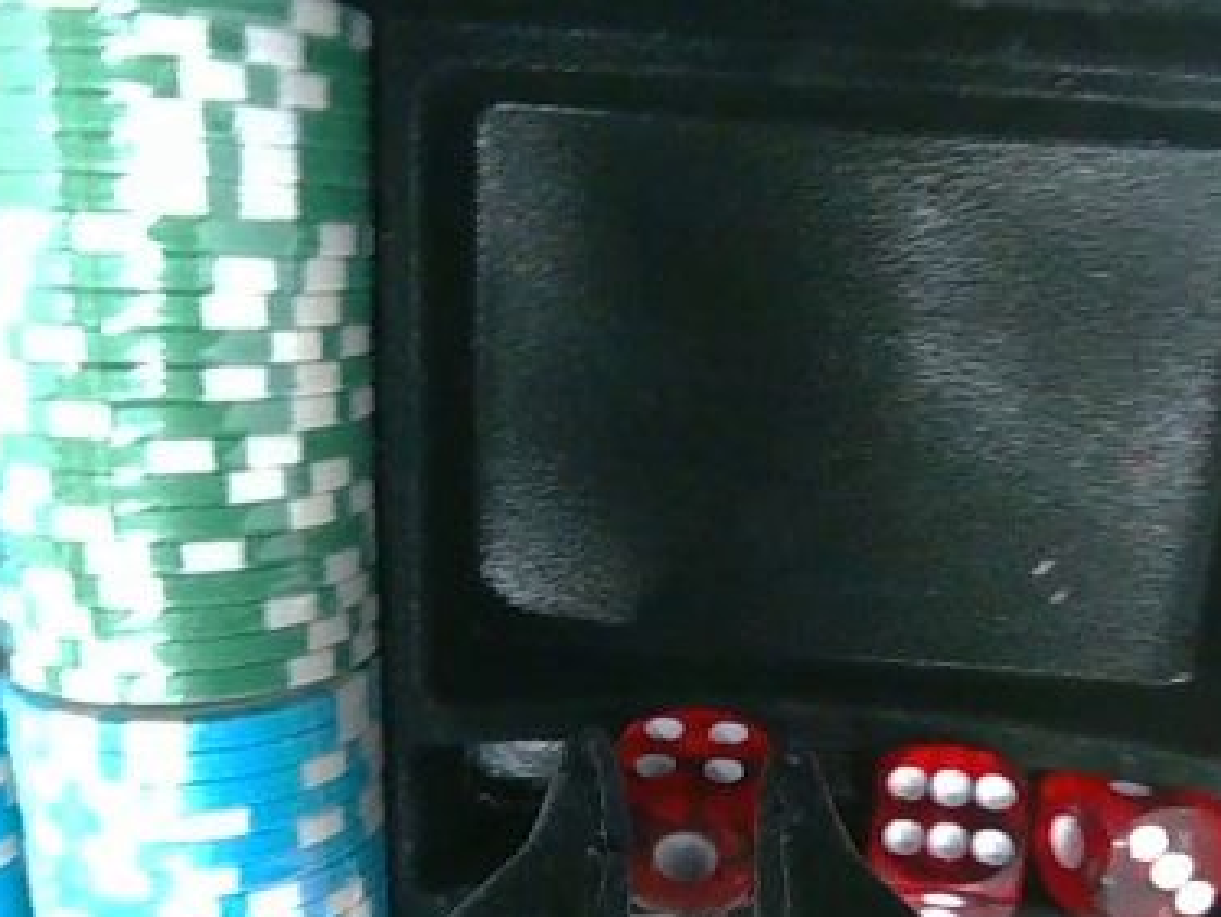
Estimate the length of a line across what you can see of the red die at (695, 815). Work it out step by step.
True size ≈ 2.4 cm
Opposite edges: (695, 709), (695, 912)
Size in the image = 912 - 709 = 203 px
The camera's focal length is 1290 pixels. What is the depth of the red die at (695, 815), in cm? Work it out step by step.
Distance = focal length * true size / size in the image = 1290 * 2.4 / 203 = 15.3 cm
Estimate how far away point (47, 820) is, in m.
0.13
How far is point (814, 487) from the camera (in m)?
0.16
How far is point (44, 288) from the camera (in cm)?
11.4
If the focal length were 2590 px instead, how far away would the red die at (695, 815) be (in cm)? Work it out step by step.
Distance = focal length * true size / size in the image = 2590 * 2.4 / 203 = 30.6 cm
